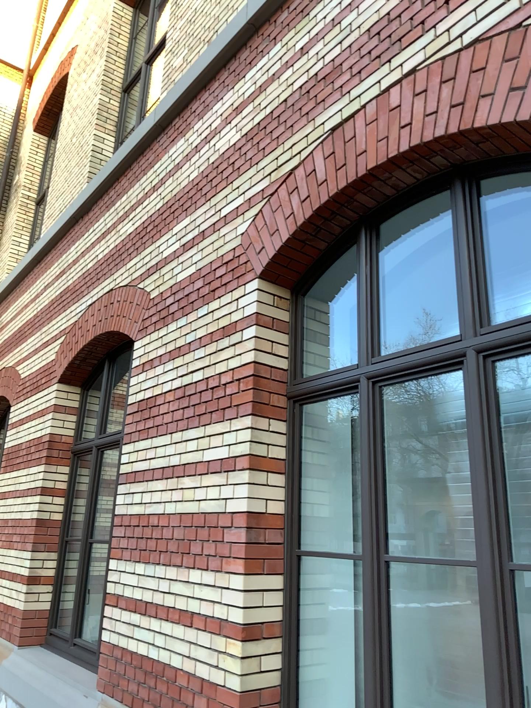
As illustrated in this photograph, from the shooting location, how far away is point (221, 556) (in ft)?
9.81

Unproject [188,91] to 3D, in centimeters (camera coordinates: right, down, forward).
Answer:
(-61, -204, 469)

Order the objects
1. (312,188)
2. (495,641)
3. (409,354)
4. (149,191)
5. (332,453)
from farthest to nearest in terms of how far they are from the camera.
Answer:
(149,191), (332,453), (312,188), (409,354), (495,641)

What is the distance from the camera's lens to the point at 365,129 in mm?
2826

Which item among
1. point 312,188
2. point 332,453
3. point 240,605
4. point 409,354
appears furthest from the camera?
point 332,453

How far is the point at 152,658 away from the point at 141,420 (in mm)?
1486

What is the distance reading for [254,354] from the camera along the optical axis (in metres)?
3.22

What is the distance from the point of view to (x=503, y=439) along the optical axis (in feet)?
7.25

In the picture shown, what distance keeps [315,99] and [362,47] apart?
377mm

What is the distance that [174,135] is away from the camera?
15.7 feet

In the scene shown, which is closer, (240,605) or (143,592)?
(240,605)

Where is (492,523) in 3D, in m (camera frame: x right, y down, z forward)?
(0.82, 0.63, 2.11)

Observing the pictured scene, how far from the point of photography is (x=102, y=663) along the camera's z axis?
375 centimetres

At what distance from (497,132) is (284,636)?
95.4 inches

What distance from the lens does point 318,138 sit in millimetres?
3139

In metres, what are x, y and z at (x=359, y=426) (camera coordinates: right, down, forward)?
(0.44, 0.37, 2.71)

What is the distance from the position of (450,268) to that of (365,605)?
1.84 meters

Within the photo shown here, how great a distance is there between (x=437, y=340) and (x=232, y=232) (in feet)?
5.16

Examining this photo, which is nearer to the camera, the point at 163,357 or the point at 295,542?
the point at 295,542

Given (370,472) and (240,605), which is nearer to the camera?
(370,472)

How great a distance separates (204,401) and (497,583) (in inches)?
74.4

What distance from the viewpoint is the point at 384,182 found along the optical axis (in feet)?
9.15

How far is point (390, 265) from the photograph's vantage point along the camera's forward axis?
3633 millimetres
